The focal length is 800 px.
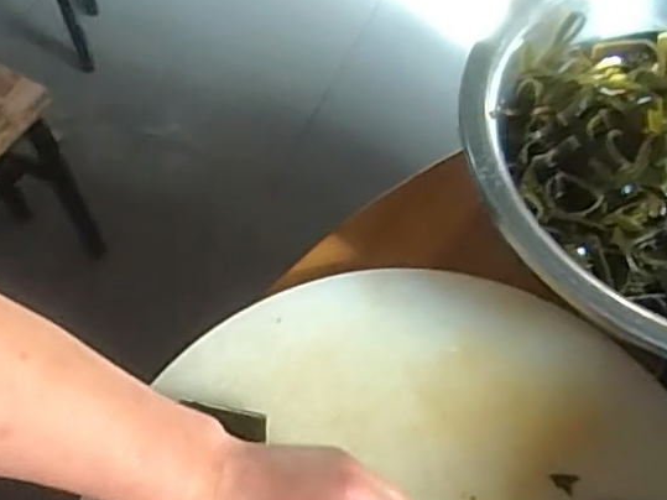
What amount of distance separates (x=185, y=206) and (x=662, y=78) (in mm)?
1358

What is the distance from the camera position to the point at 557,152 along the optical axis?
2.079 ft

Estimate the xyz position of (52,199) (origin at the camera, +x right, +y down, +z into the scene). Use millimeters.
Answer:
(-514, -93, 1513)

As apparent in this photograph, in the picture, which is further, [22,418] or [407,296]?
[407,296]

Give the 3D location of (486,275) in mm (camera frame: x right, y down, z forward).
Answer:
(130, 21, 665)

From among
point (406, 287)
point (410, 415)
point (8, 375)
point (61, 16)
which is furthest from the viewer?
point (61, 16)

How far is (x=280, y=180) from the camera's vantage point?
1.895m

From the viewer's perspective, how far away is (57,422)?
1.286 feet

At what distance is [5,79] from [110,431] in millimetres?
1030

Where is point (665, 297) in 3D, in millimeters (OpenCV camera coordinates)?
(260, 37, 612)

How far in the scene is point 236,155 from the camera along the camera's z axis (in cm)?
196.0

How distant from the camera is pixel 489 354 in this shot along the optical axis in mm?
616

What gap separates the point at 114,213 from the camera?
1831 mm

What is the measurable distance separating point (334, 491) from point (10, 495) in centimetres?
35.0

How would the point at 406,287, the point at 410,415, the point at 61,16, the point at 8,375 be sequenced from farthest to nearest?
the point at 61,16
the point at 406,287
the point at 410,415
the point at 8,375

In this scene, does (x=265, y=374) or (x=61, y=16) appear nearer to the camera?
(x=265, y=374)

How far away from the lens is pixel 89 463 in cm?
40.5

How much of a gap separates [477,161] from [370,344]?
0.535 ft

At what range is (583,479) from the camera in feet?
1.866

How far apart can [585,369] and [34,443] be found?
0.397 meters

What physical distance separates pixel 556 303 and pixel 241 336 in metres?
0.253

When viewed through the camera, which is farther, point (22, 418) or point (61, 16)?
point (61, 16)

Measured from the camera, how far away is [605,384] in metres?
0.597
